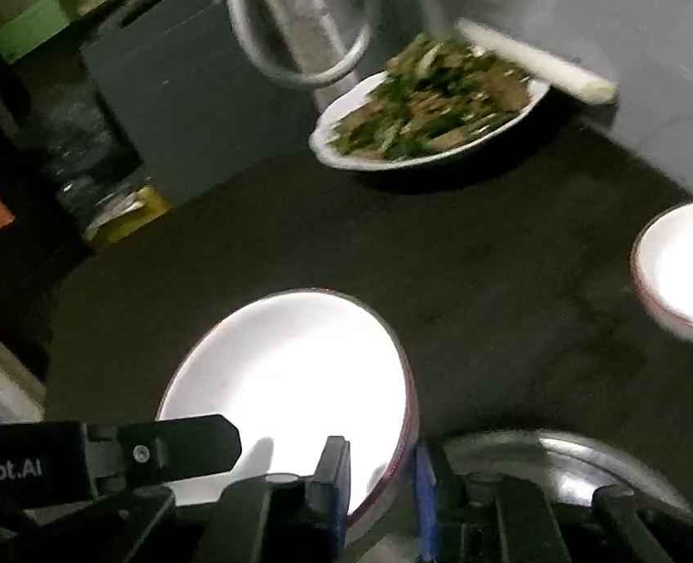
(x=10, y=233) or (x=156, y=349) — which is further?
(x=10, y=233)

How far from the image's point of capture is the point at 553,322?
0.306 m

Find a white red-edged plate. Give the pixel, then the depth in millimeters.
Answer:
(291, 376), 189 millimeters

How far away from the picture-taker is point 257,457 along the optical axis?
18.3 cm

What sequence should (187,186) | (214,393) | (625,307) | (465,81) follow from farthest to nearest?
(187,186)
(465,81)
(625,307)
(214,393)

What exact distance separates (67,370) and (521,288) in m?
0.359

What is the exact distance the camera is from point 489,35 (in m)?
0.475

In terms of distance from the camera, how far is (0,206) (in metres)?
1.524

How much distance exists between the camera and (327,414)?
0.179 metres

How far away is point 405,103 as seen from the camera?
1.419 feet

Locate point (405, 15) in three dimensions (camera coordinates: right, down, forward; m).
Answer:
(0.071, -0.337, 0.721)

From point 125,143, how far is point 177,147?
0.601 meters

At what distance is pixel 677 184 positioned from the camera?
0.343 metres

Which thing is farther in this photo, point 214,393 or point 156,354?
point 156,354

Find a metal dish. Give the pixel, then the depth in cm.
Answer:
(568, 465), 21.3 cm

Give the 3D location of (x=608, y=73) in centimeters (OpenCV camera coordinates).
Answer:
(17.3, -14.1, 36.6)

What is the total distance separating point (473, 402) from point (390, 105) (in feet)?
0.809

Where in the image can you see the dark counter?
(536, 261)

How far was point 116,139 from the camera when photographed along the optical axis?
1664 millimetres

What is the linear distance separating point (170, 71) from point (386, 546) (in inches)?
41.08
